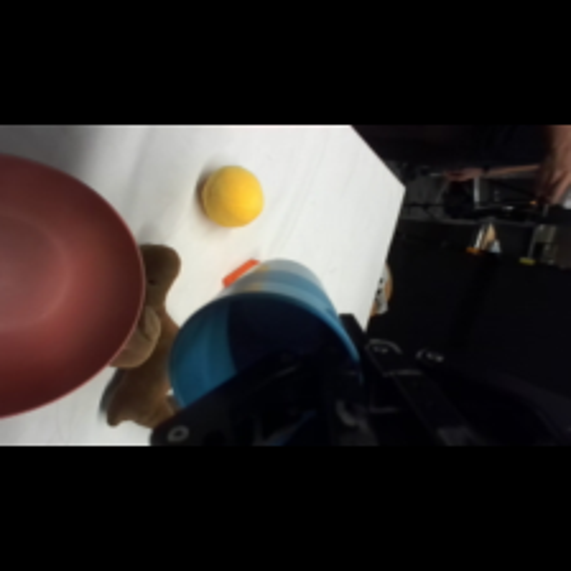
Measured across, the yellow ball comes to 6.2 centimetres.
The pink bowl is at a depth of 26.7 centimetres.
